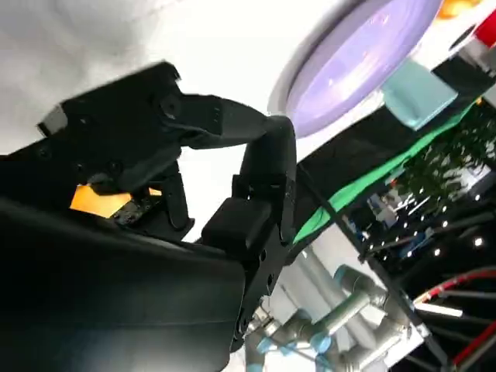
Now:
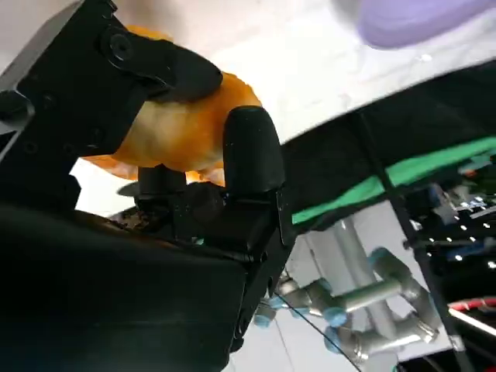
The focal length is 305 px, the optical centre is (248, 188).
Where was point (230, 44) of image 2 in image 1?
[206, 160]
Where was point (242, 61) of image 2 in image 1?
[213, 166]
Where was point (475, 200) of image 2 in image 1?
[407, 198]
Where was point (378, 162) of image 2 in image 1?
[321, 197]
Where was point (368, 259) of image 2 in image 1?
[334, 278]
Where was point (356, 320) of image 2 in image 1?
[340, 340]
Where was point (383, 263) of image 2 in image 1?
[347, 278]
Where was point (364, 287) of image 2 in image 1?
[338, 306]
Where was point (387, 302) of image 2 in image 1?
[361, 314]
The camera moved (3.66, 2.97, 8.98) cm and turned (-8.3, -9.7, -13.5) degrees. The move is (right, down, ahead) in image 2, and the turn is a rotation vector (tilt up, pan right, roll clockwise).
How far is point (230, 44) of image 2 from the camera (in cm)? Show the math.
Match in image 1: (206, 160)
Lens distortion: small
Without the rotation = (206, 160) rotated by (8.3, 9.7, 13.5) degrees = (270, 112)
Shift in y = 112 - 44 = 68 px
Pixels from centre = 112 - 188 = -76 px
Depth = (focal length * move down - pixels from centre * move ahead) / shift = (305 * 2.97 - (-76) * 8.98) / 68 = (905.85 - (-682.48)) / 68 = 1588.33 / 68 = 23.4 cm
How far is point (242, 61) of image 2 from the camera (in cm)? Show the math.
Match in image 1: (213, 166)
Lens distortion: small
Without the rotation = (213, 166) rotated by (8.3, 9.7, 13.5) degrees = (276, 120)
Shift in y = 120 - 61 = 59 px
Pixels from centre = 120 - 188 = -68 px
Depth = (focal length * move down - pixels from centre * move ahead) / shift = (305 * 2.97 - (-68) * 8.98) / 59 = (905.85 - (-610.64)) / 59 = 1516.49 / 59 = 25.7 cm
